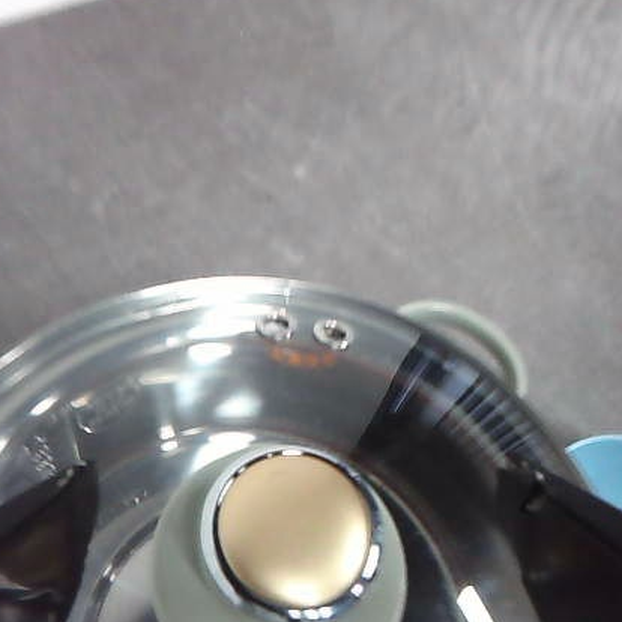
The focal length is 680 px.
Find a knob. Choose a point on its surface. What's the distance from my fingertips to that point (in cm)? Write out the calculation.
Where the fingertips would meet: at (298, 478), depth ≈ 13.3 cm
Knob: at (296, 537), depth ≈ 17.4 cm
Ahead = object depth - fingertip depth = 17.4 - 13.3 = 4.1 cm
Right of the fingertips ≈ -0.1 cm
Down from the fingertips ≈ 2.3 cm
Straight-line distance = √(ahead² + right² + down²) = √(4.1² + (-0.1)² + 2.3²) = 4.7 cm
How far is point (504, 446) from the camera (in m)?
0.271
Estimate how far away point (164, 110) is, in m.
0.556
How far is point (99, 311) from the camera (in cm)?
26.7
